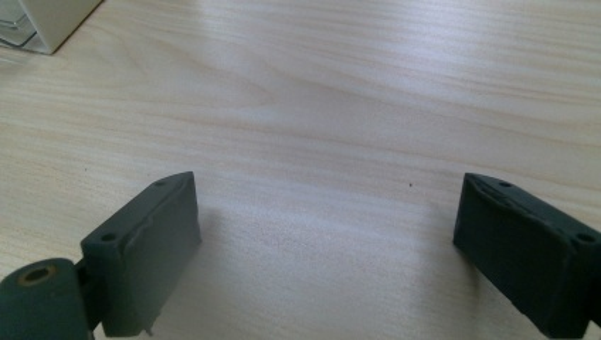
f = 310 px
**Question:** Which object lies further away from the lens, pixel (462, 218) or pixel (81, 231)?
**Answer:** Pixel (81, 231).

**Question:** I want to know how far pixel (369, 218) is from the camera.
**Answer:** 127 millimetres.

**Question:** Estimate depth: pixel (396, 296).
**Answer:** 113 millimetres.

**Question:** what's the real distance pixel (396, 296) to pixel (448, 199)
**Answer:** 48 millimetres.

